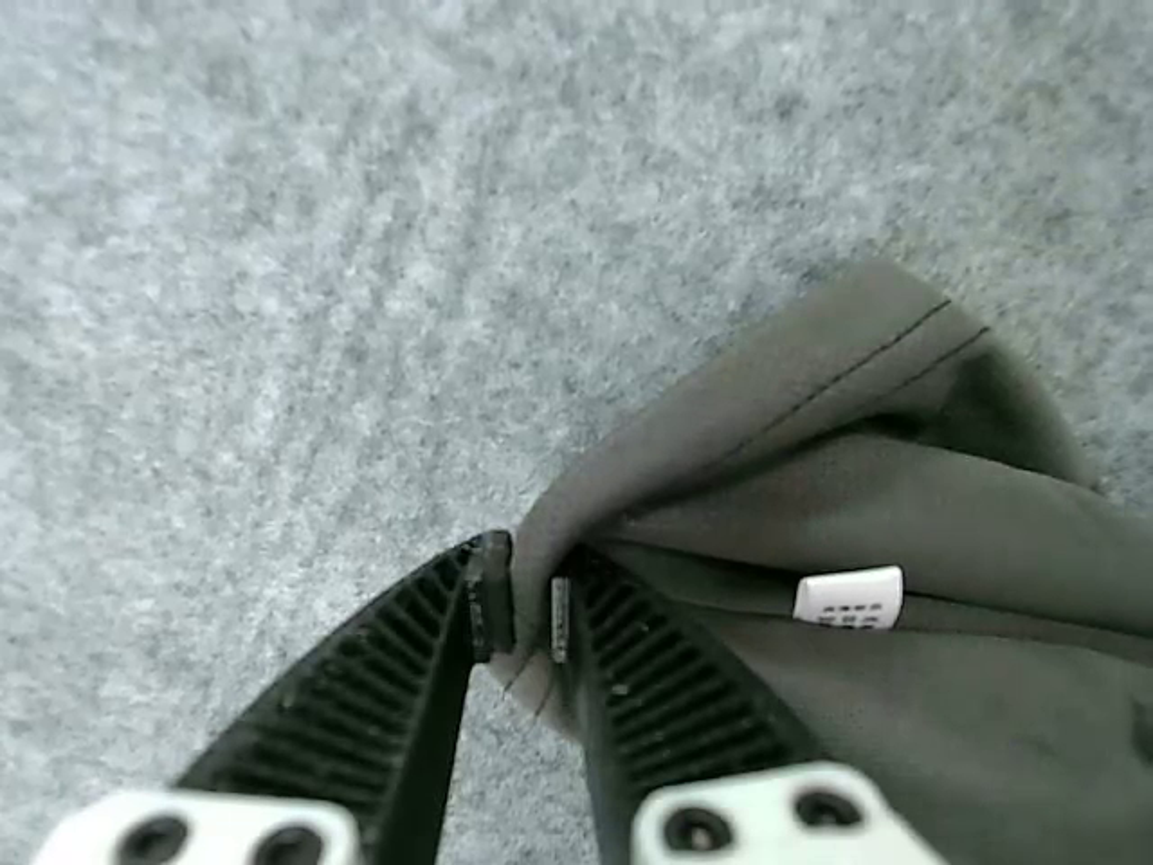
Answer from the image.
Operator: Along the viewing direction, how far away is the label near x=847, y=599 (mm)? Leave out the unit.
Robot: 142
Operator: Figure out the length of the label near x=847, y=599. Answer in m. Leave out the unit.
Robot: 0.018
